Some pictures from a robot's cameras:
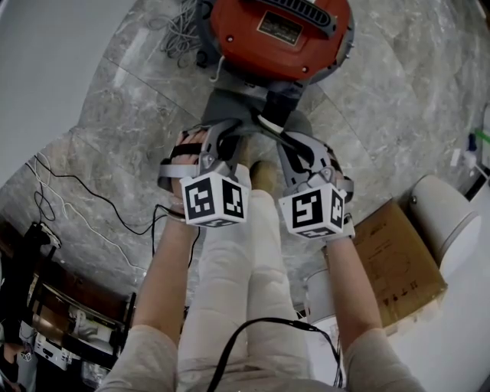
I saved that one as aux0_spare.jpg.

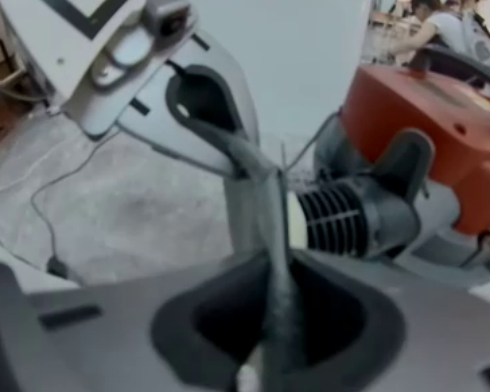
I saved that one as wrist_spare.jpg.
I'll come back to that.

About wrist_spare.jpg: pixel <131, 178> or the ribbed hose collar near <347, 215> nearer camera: The ribbed hose collar near <347, 215>.
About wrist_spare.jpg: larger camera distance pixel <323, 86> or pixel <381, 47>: Pixel <381, 47>.
